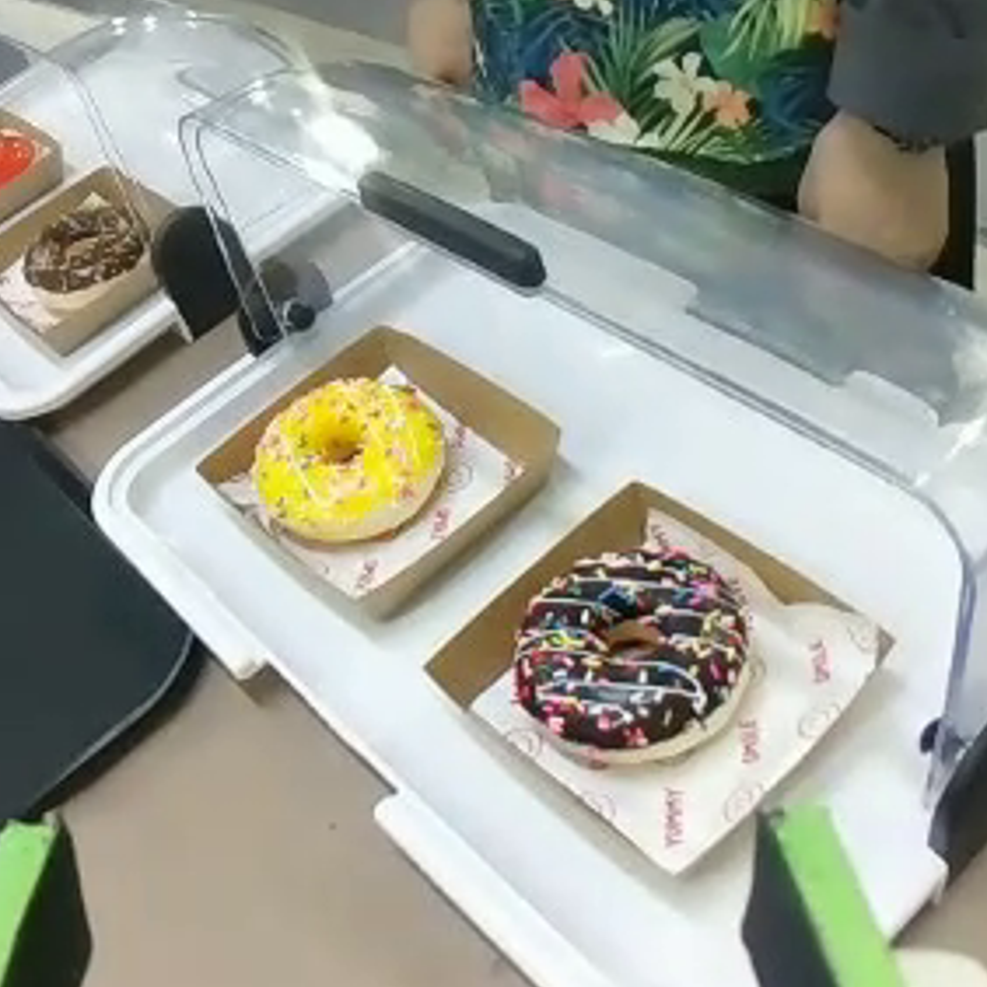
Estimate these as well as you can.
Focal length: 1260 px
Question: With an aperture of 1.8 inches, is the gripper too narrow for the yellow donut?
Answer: Yes

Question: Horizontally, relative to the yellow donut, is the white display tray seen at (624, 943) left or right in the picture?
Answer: Right

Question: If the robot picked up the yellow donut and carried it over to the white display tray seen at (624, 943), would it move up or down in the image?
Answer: Down

